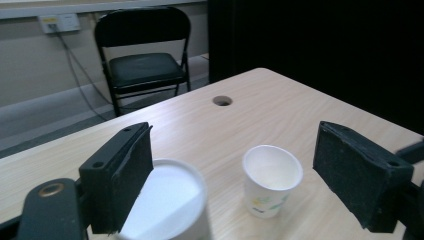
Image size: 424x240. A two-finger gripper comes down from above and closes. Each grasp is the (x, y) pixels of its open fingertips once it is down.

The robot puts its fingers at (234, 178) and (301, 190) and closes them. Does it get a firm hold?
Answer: Yes

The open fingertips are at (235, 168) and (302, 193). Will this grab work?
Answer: Yes

